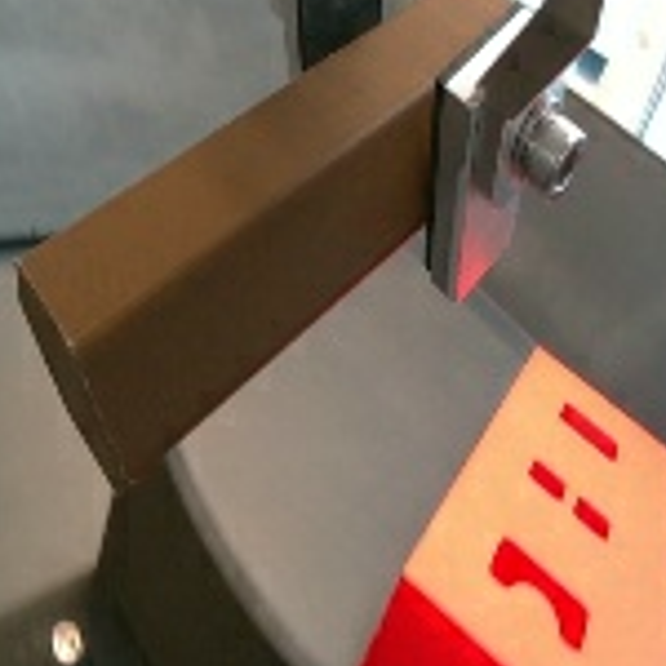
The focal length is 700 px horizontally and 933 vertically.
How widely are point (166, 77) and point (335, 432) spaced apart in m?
0.213

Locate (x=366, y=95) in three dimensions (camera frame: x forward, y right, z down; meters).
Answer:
(0.117, 0.006, -0.030)

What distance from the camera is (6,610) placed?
23.3 centimetres

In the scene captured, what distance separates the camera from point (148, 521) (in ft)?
0.762

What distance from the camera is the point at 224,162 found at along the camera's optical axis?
107mm

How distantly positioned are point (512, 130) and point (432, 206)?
0.023 m

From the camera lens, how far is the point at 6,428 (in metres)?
0.292

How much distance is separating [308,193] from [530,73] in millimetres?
40

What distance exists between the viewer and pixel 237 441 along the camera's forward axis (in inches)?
13.65

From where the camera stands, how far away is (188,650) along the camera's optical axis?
0.736ft

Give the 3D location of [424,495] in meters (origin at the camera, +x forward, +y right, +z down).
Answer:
(0.380, 0.050, 0.067)

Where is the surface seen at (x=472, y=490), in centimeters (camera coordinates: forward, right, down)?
(30.5, 6.2, 5.2)

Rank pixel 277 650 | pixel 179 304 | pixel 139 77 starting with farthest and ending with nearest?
1. pixel 139 77
2. pixel 277 650
3. pixel 179 304

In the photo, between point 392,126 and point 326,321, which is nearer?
point 392,126

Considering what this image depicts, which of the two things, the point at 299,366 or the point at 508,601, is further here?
the point at 299,366

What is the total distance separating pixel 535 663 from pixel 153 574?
0.137 metres

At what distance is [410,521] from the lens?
359 mm

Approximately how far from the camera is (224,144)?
0.110 meters

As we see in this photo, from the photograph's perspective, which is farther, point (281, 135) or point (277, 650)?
point (277, 650)

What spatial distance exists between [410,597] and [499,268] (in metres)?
0.388

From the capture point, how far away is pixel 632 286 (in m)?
0.543

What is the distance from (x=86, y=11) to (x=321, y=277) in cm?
36.0

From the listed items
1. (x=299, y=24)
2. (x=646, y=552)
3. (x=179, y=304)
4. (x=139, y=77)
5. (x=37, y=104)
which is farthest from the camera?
(x=139, y=77)
